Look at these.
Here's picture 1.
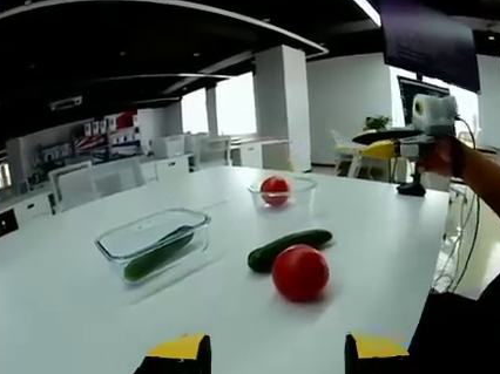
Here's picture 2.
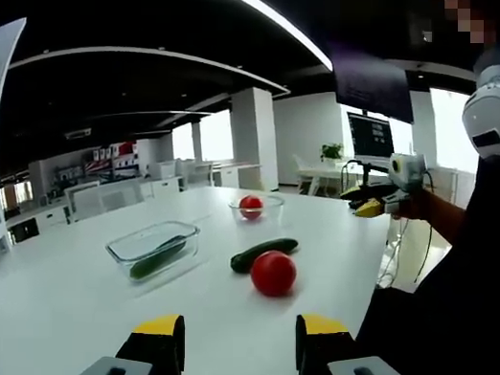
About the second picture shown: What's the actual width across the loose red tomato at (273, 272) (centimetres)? 7.0 cm
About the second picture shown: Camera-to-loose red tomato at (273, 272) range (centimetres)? 28.2 cm
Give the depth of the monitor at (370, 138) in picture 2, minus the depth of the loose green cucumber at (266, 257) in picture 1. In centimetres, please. 45.5 cm
